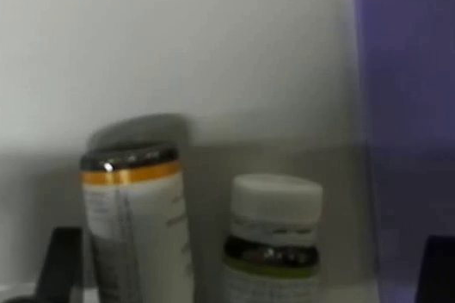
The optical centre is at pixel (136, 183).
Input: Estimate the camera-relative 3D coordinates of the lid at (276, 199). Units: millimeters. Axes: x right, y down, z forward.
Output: (34, 4, 152)
